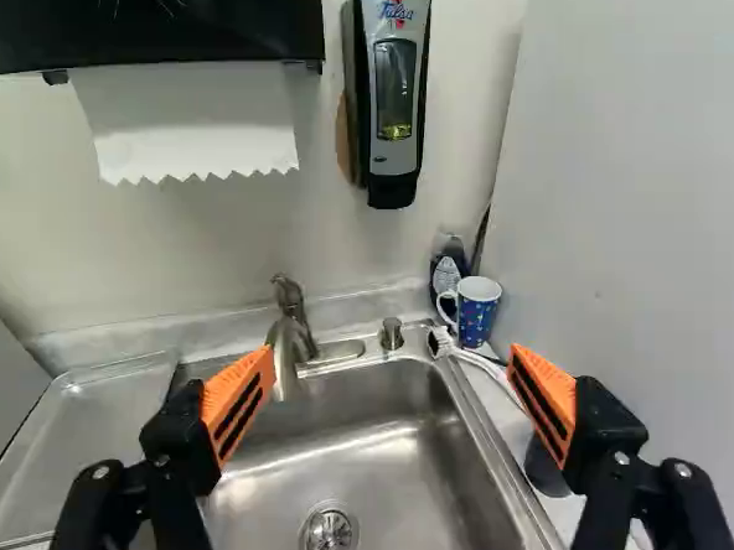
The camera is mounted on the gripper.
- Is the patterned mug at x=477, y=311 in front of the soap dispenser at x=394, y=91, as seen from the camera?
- no
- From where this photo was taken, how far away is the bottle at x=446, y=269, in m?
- 0.631m
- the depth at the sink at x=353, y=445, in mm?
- 666mm
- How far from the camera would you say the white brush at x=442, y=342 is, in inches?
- 23.5in
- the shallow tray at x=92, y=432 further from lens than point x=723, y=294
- yes
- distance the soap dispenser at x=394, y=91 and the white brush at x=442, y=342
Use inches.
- 17.8in
